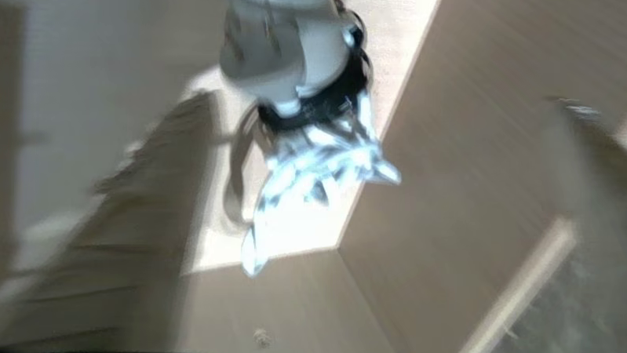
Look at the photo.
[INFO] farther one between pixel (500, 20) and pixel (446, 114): Pixel (446, 114).
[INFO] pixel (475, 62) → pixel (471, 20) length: 2.3 centimetres.
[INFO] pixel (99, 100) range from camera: 24.7 centimetres.
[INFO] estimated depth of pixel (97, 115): 25.2 centimetres.
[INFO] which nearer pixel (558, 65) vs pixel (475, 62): Pixel (558, 65).
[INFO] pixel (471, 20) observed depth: 25.8 centimetres.
